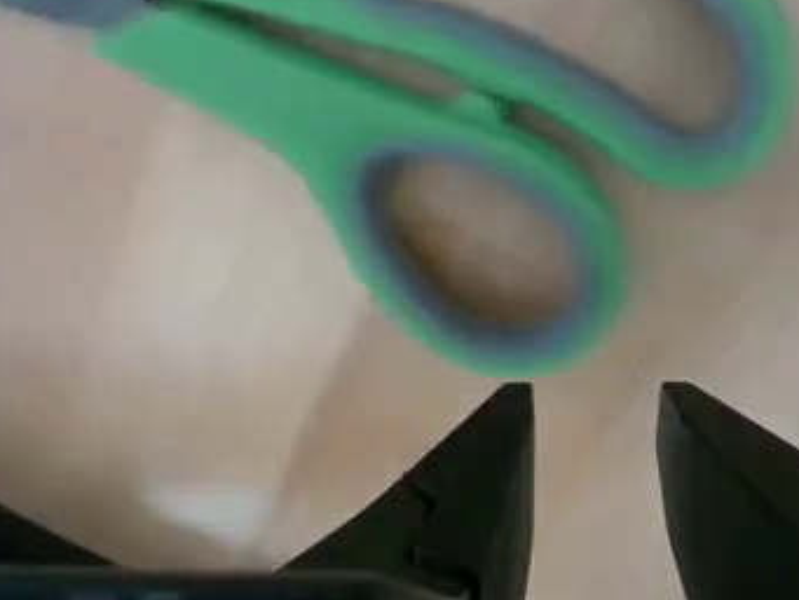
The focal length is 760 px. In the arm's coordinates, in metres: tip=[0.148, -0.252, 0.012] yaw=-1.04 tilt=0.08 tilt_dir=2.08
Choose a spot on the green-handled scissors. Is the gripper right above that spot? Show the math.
Green-handled scissors: at (404, 111)
Where the gripper would land: (572, 344)
Offset right in the picture ≈ -0.027 m
Offset up in the picture ≈ 0.040 m
Picture right, in the arm's axes = (cos(yaw), sin(yaw)) = (cos(-1.04), sin(-1.04)) = (0.506, -0.862)
Picture up, in the arm's axes = (-sin(yaw), cos(yaw)) = (0.862, 0.506)
Move = offset right * picture right + offset up * picture up = -0.027 * (0.506, -0.862) + 0.040 * (0.862, 0.506) = (0.021, 0.044) m
New position = tip + move = (0.148, -0.252) + (0.021, 0.044) = (0.169, -0.208) m
Distance to move = sqrt(0.021^2 + 0.044^2) = 0.049 m
Lined up (within 0.02 m)? 0.049 >= 0.02, so no
